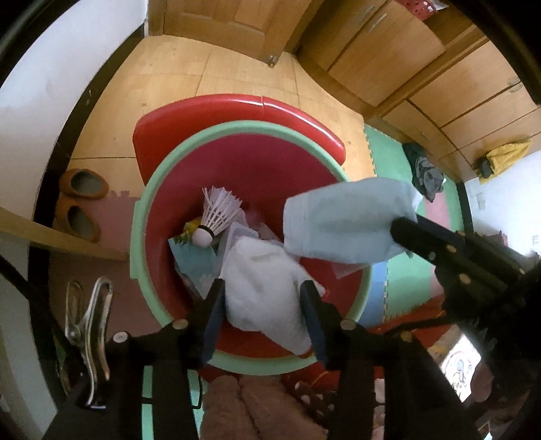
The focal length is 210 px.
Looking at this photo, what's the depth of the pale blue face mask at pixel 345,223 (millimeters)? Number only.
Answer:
125
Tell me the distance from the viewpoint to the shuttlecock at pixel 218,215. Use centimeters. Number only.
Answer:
27.5
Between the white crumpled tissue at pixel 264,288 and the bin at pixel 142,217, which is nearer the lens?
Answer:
white crumpled tissue
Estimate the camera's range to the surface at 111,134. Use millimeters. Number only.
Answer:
590
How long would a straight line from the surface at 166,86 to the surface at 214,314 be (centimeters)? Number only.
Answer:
99.9
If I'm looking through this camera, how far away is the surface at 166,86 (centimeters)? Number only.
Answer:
69.3
